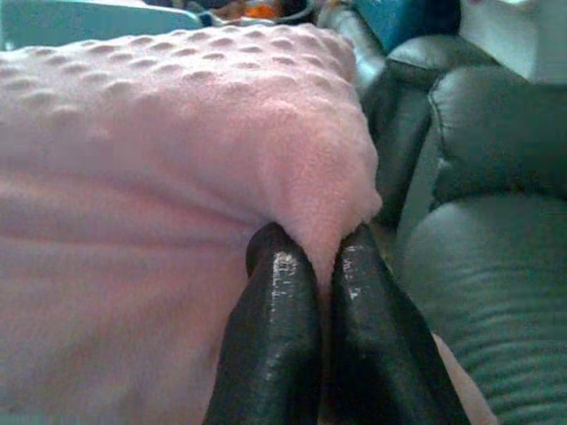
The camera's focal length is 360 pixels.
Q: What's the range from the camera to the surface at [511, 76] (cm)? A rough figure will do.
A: 61 cm.
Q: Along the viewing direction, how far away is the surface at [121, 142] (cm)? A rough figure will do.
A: 10 cm.
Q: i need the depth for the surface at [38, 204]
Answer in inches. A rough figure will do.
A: 4 in.
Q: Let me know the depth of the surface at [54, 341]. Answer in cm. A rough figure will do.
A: 9 cm.
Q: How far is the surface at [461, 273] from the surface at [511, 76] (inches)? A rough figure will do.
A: 14 in.
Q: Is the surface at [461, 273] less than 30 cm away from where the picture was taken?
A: No.
